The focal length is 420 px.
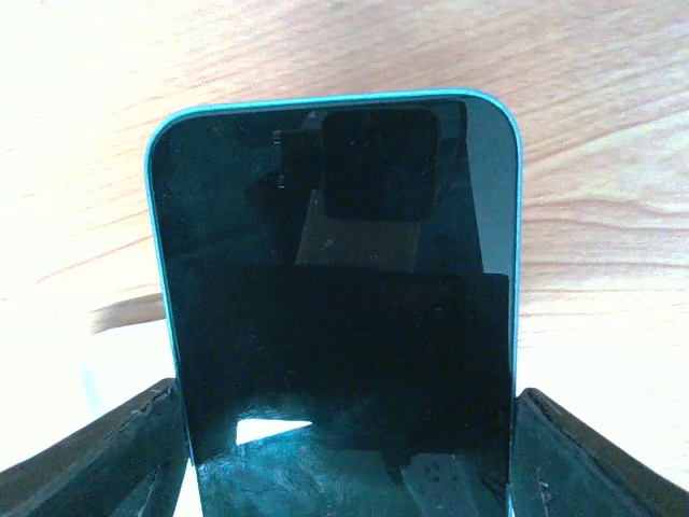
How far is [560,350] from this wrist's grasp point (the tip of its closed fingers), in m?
0.075

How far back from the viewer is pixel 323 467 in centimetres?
8.9

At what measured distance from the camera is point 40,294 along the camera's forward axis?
15.8 cm

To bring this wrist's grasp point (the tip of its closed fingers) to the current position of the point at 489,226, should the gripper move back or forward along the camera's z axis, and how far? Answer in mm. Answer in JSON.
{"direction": "back", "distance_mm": 18}

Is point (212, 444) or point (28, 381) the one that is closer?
point (212, 444)

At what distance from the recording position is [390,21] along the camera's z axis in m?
0.124

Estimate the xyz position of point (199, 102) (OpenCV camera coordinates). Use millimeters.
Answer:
(-47, -50, 138)

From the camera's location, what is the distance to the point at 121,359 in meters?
0.157

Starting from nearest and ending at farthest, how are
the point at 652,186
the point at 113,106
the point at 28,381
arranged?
the point at 652,186
the point at 113,106
the point at 28,381

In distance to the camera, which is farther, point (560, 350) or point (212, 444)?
point (560, 350)

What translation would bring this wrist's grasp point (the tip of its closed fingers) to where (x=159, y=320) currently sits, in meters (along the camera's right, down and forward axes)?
(-0.068, -0.009, 0.056)

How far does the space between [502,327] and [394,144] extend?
0.041m

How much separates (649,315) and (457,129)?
9.7 centimetres

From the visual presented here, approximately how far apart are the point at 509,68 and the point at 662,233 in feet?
0.215

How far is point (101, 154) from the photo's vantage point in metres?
0.146

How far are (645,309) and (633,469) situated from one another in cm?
8.3

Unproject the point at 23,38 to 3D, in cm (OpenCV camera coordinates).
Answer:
(-11.0, -7.5, 14.3)

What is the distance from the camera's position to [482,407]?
3.32 inches

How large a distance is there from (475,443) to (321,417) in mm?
32

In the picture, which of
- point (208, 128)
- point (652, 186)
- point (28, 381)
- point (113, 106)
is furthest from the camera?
point (28, 381)

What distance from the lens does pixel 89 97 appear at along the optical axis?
143 mm

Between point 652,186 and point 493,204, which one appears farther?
point 652,186

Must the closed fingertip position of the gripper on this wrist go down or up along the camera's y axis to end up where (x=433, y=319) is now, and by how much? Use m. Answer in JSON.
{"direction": "up", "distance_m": 0.020}

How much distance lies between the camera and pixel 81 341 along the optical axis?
0.521 feet

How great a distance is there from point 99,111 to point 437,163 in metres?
0.126

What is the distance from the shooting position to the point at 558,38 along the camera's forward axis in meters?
0.118

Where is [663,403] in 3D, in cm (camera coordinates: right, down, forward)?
(9.9, 4.5, 12.9)
